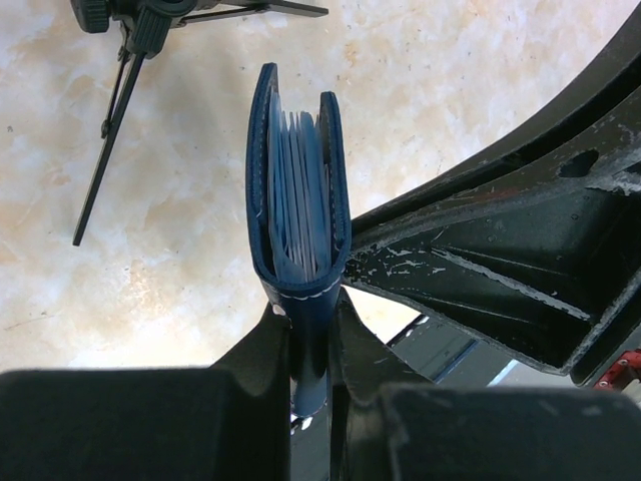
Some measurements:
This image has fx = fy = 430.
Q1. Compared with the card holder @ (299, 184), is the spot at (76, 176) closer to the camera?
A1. no

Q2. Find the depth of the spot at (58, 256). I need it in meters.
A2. Roughly 0.210 meters.

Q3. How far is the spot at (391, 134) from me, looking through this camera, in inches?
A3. Around 12.0 inches.

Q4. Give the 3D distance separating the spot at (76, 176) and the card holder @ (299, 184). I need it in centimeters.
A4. Just about 15.4 centimeters.

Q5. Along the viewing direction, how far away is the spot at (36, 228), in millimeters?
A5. It's about 203 millimeters away.

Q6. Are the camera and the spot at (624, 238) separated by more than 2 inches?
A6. yes

